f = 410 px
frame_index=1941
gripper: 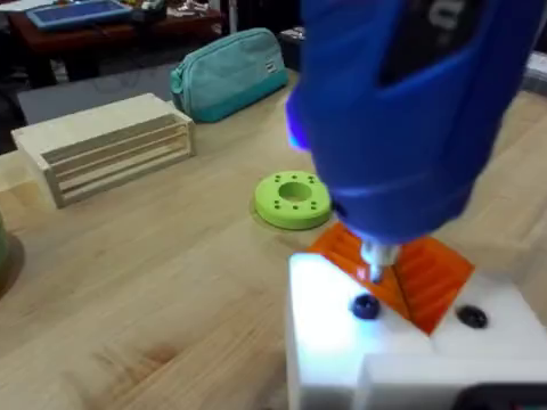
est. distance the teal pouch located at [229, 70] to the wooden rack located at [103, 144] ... 24.3 cm.
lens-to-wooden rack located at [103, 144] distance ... 49.0 cm.
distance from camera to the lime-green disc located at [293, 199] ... 47.7 cm.
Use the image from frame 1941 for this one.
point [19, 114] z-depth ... 256.8 cm.
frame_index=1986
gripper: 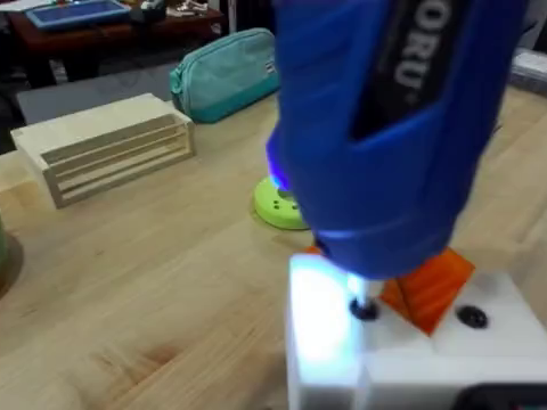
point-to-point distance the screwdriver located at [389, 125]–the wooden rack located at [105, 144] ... 47.1 cm.
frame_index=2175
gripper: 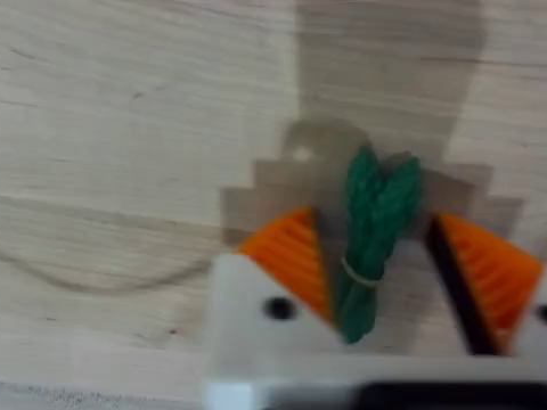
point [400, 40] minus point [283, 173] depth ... -2.8 cm.
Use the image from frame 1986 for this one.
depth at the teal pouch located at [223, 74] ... 63.3 cm.
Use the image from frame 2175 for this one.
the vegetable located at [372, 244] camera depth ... 18.5 cm.
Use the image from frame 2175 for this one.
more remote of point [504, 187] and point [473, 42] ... Point [504, 187].
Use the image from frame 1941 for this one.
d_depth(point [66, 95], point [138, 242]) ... 97.7 cm.
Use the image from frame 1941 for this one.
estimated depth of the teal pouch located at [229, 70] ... 64.1 cm.
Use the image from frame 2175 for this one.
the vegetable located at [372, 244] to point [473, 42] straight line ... 9.0 cm.
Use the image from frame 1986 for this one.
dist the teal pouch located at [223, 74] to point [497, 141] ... 41.6 cm.
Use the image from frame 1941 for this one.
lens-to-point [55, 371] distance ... 30.5 cm.
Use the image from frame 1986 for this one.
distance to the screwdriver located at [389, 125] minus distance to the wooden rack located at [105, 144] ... -41.2 cm.
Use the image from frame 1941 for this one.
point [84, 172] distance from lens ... 48.1 cm.
